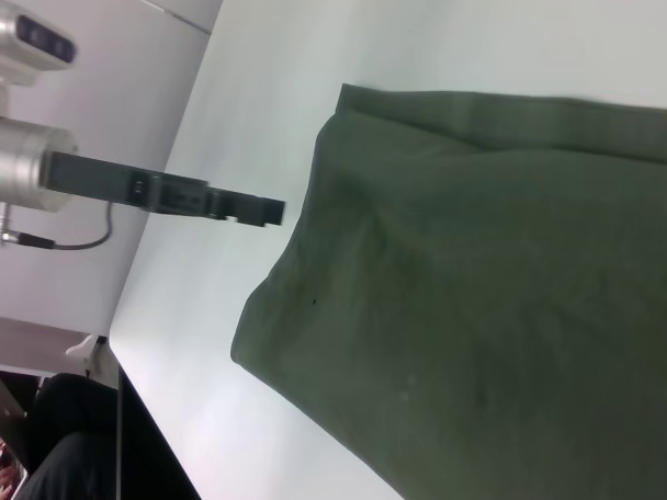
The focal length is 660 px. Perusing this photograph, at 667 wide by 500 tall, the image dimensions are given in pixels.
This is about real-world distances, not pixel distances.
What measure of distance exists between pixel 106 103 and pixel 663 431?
2.472ft

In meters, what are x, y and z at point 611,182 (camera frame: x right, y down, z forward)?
(0.117, -0.028, 0.279)

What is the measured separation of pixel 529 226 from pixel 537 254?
0.049ft

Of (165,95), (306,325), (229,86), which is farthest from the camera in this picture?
(165,95)

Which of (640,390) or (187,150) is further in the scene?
(187,150)

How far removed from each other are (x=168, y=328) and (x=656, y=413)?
1.661 ft

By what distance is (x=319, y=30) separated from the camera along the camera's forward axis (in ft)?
1.863

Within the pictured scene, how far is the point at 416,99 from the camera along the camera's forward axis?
410 mm

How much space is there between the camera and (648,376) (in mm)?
248

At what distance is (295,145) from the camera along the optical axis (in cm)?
54.8

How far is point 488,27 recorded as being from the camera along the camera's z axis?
15.15 inches

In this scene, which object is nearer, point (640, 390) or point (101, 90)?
point (640, 390)

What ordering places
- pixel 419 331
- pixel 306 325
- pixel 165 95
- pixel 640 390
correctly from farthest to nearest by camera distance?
1. pixel 165 95
2. pixel 306 325
3. pixel 419 331
4. pixel 640 390

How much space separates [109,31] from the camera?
80.7 centimetres

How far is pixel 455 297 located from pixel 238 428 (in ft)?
0.788

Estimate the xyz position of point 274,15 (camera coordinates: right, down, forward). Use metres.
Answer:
(-0.057, -0.229, 0.655)

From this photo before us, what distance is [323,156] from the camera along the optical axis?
464 millimetres

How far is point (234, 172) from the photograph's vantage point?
63.7cm

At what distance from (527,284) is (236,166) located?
1.298 ft

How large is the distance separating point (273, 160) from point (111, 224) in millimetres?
351

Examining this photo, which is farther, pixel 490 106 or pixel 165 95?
pixel 165 95

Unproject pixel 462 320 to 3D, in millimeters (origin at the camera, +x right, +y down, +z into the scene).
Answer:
(62, 34, 319)

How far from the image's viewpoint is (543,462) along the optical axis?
27.9cm
